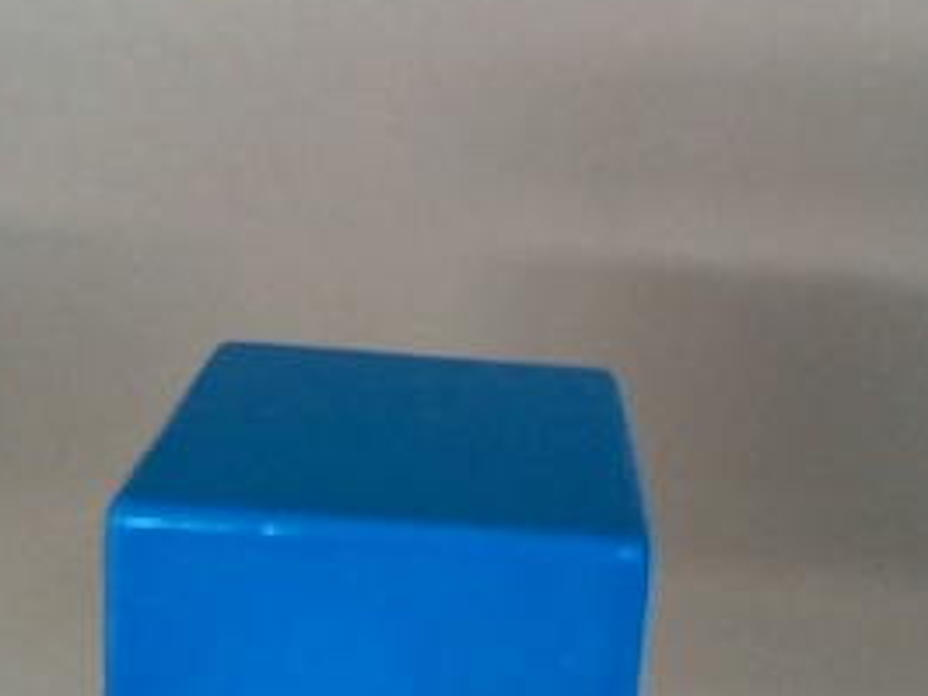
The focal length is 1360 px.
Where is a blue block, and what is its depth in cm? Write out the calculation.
Position in the image: (372, 554)
Edge pixels: (105, 645), (636, 685)
Size in pixels = sqrt((636 - 105)^2 + (685 - 645)^2) = 533 px
Real size: about 5.1 cm
Distance = focal length * real size / size in pixels = 1360 * 5.1 / 533 = 13.0 cm
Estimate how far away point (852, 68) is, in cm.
29.8
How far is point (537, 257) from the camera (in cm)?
31.6
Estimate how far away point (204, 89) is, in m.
0.310
